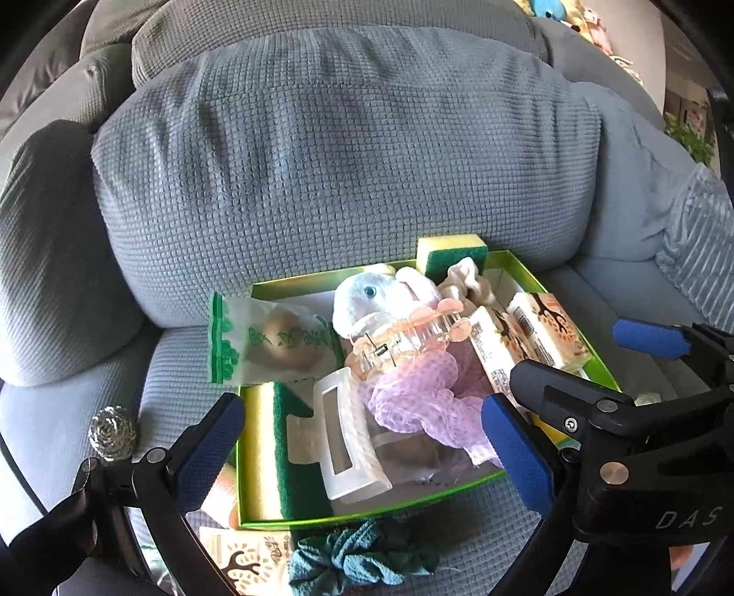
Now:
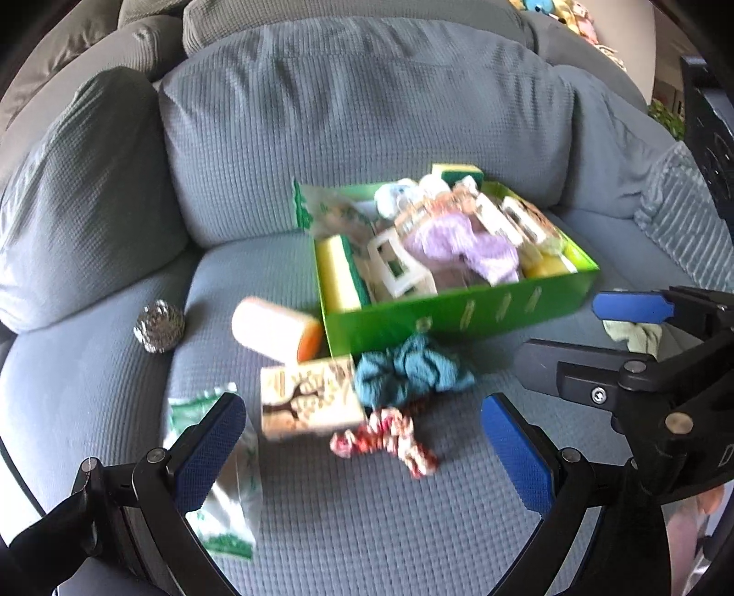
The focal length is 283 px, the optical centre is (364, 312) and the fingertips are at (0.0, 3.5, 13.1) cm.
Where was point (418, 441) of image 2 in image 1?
out of view
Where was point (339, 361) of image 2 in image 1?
[276, 535]
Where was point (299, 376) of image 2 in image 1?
[235, 546]
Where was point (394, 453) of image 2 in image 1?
out of view
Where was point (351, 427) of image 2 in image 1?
out of view
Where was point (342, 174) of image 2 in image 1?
[294, 262]
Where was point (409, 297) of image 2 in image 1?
[348, 502]
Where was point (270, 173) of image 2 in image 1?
[202, 266]
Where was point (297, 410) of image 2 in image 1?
[233, 579]
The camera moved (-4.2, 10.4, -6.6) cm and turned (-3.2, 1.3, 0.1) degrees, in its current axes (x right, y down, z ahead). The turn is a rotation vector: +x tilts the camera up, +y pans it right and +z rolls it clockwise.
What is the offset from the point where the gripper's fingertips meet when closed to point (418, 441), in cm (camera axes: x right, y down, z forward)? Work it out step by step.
Match in image 1: out of view, so can't triangulate
Depth by eye ≈ 18.4 cm
Right of the camera ≈ 3.8 cm
Down from the camera ≈ 9.1 cm
Offset = (right, down, depth) - fingertips = (3.8, 9.1, 18.4) - (0.0, 3.5, 13.1) = (3.8, 5.6, 5.3) cm
Between the fingers? no
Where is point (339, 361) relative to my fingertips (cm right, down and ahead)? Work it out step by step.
Match in image 1: (276, 535)
Lens distortion: too large to triangulate
Depth by eye ≈ 20.9 cm
Right of the camera = (x - centre x) * depth / focal length = (339 - 364) * 20.9 / 283 = -1.8 cm
Down from the camera = (y - centre y) * depth / focal length = (361 - 312) * 20.9 / 283 = 3.6 cm
Offset = (right, down, depth) - fingertips = (-1.8, 3.6, 20.9) - (0.0, 3.5, 13.1) = (-1.8, 0.1, 7.8) cm
Between the fingers? no
